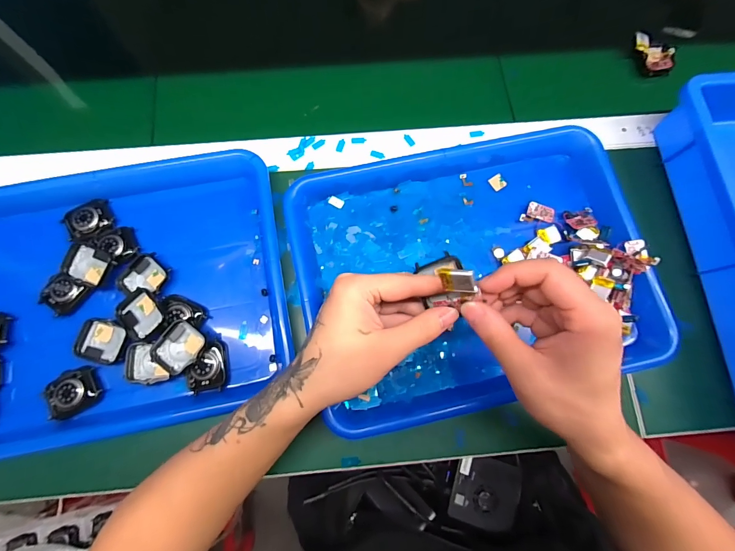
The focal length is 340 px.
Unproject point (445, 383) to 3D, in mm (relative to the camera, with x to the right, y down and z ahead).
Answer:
(74, 102, 321)

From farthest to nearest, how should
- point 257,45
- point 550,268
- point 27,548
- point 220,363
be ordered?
point 257,45 > point 27,548 > point 220,363 > point 550,268

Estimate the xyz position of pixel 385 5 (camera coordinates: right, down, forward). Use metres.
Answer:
(0.044, -0.653, 0.819)

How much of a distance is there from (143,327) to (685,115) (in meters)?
0.561

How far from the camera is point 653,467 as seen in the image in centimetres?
23.1

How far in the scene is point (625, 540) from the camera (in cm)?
26.8

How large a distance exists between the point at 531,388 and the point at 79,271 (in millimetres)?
404

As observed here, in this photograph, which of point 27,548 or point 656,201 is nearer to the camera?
point 656,201

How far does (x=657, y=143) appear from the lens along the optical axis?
0.374m

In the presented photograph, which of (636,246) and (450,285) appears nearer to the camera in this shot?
(450,285)

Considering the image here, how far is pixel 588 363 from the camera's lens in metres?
0.197

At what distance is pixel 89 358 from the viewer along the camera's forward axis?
0.315 m

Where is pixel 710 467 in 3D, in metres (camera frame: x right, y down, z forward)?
(0.948, 0.532, 0.933)

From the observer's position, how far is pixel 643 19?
975 mm

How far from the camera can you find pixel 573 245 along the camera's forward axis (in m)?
0.335

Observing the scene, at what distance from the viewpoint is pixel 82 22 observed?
74.5 centimetres

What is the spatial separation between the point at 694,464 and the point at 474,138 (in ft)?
3.933

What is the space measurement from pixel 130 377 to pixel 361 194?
0.279 meters

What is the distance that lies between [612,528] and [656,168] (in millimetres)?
365

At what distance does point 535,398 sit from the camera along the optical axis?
0.690ft

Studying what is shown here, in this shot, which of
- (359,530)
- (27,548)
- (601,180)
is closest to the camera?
(601,180)

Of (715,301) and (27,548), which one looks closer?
(715,301)

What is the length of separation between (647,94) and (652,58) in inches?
1.57
